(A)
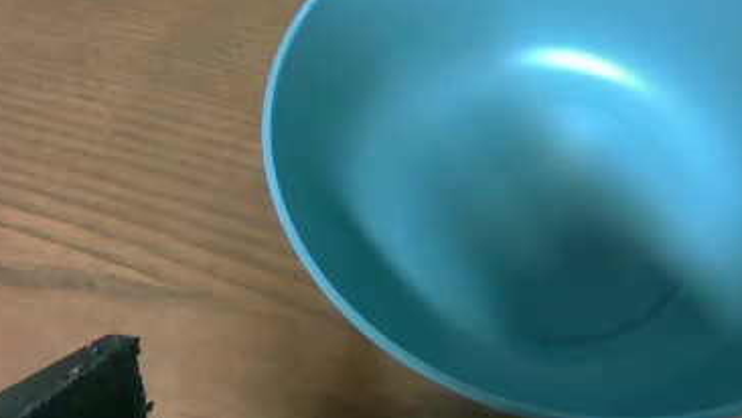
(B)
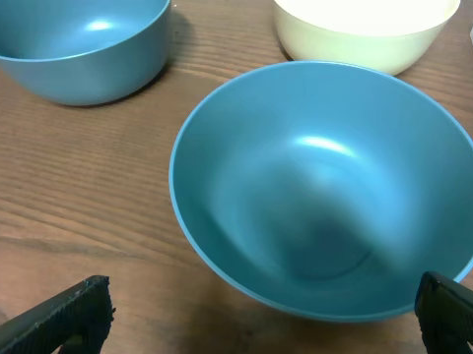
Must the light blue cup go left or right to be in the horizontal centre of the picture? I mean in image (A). Left.
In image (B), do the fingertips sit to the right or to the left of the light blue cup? Left.
